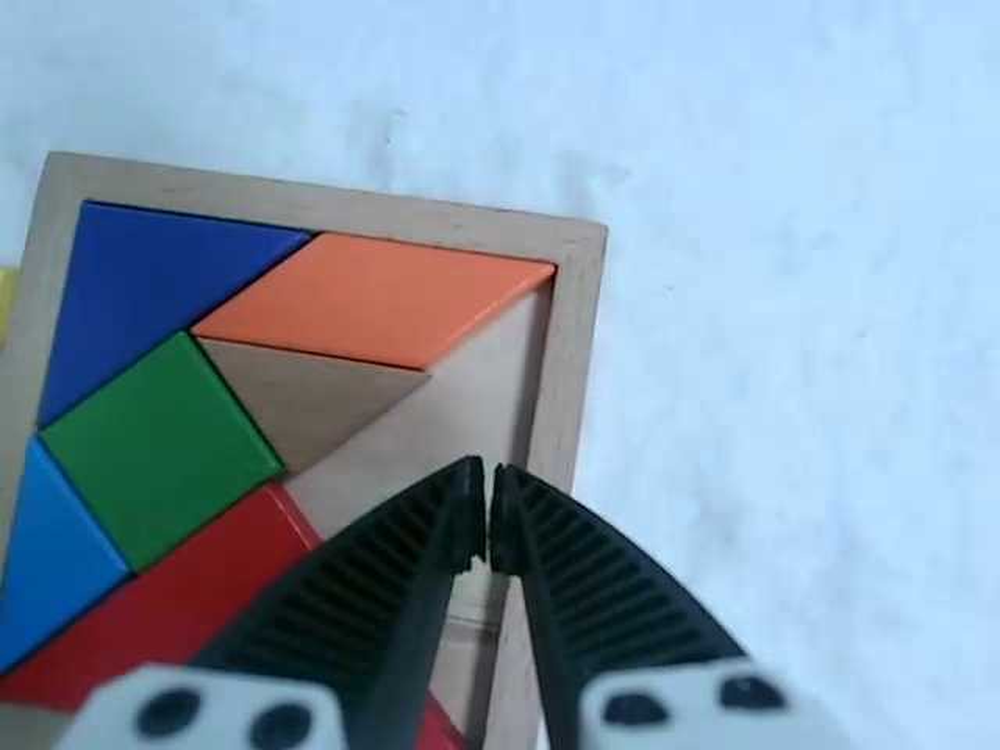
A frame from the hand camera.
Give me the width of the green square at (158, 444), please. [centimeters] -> Somewhere near 3.7 cm.
